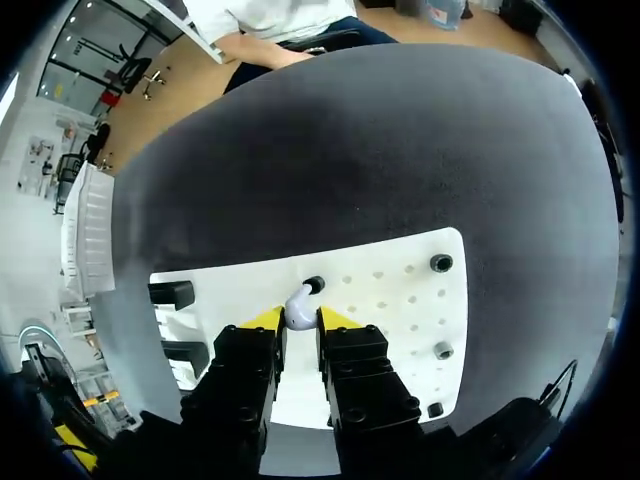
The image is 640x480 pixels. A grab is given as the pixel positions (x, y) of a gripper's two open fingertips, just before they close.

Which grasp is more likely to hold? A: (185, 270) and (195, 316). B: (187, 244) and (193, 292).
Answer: A

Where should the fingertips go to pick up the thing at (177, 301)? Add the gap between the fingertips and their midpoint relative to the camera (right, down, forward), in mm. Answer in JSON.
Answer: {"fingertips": [[188, 258], [199, 326]], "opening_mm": 61, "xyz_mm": [-100, 52, 159]}

